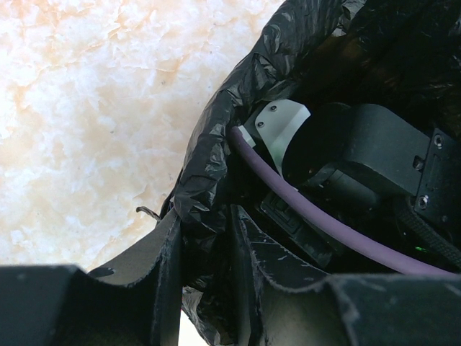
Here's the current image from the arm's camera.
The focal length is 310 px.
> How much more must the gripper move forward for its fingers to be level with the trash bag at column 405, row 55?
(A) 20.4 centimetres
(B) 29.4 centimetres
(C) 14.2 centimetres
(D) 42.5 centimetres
C
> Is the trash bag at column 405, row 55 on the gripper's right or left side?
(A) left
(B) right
B
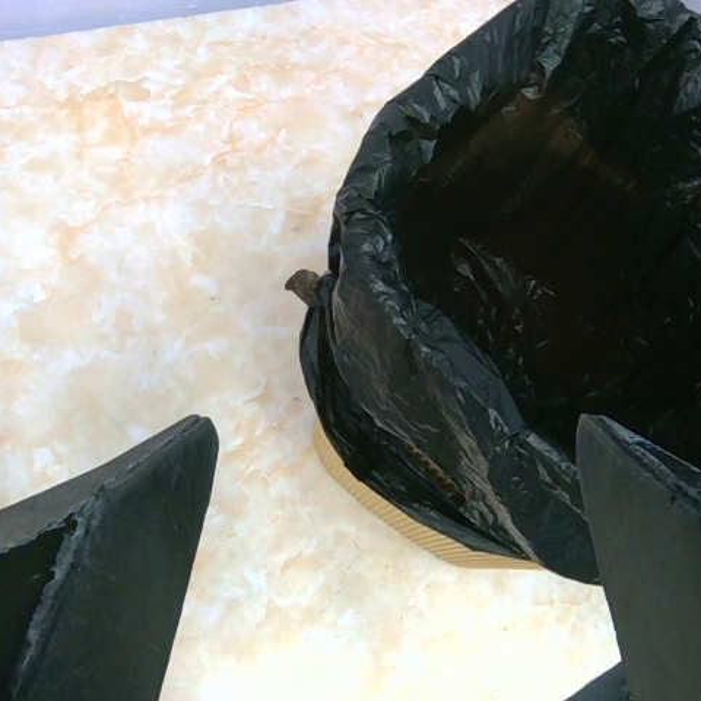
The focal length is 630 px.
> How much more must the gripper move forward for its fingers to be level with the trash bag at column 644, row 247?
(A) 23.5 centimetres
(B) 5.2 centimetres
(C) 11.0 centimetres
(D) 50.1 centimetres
A
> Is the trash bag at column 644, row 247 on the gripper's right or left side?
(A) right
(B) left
A
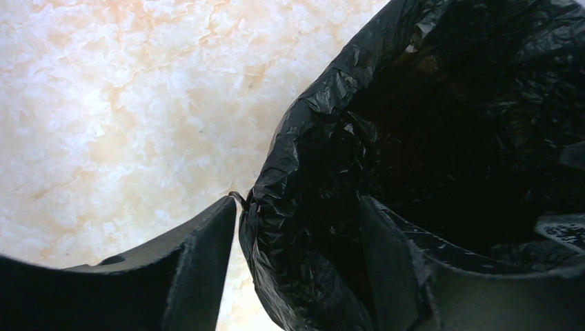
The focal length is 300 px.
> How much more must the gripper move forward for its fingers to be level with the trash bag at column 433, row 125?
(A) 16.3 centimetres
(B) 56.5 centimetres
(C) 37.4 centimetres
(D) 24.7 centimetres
A
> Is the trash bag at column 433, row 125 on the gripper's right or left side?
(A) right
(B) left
A
